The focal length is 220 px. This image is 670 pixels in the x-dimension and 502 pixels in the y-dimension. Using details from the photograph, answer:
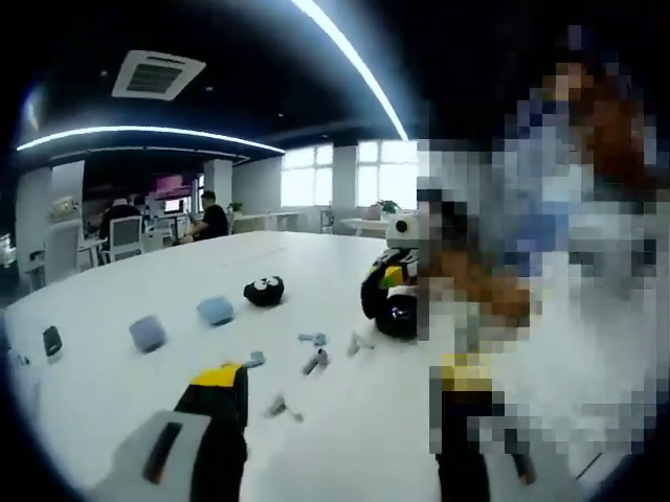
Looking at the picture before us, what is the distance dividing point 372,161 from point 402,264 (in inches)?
191.14

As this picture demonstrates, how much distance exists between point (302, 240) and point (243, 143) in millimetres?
4919

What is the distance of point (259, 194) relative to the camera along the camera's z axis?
5.684 m

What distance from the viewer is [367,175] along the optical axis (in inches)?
183.05

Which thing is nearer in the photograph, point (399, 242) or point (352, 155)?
point (399, 242)

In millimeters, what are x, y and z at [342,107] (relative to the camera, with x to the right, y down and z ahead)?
(39, -2603, 2954)

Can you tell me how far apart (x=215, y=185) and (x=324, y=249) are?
5988 mm

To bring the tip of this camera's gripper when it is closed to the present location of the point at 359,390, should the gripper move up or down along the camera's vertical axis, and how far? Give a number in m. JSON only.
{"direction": "down", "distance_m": 0.065}

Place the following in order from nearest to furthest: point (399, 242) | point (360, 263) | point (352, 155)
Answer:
1. point (399, 242)
2. point (360, 263)
3. point (352, 155)

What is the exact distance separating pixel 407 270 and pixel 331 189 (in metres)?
5.042

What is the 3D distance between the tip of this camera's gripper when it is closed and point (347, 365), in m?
0.107

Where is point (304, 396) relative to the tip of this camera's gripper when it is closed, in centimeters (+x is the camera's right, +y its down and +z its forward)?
(-3.0, 6.6, 4.6)

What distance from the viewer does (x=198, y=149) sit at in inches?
158.29

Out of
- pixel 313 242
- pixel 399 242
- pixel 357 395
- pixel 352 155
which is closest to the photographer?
pixel 357 395

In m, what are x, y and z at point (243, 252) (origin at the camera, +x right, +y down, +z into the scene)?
(-0.350, -0.047, 0.744)

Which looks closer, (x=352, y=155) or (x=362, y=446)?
(x=362, y=446)

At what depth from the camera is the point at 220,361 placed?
20.3cm

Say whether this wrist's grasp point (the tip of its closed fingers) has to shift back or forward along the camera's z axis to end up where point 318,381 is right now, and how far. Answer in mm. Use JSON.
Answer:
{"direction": "forward", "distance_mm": 67}

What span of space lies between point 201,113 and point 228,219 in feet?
6.366

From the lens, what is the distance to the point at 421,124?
3.344 metres

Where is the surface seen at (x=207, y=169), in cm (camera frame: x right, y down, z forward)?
(-384.3, -277.5, 513.3)

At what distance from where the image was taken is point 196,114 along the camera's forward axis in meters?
2.321

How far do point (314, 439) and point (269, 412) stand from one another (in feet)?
0.150

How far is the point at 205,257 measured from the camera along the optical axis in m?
0.667

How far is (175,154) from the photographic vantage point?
3.828 meters

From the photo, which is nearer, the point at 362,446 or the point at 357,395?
the point at 362,446

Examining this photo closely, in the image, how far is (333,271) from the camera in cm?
54.5
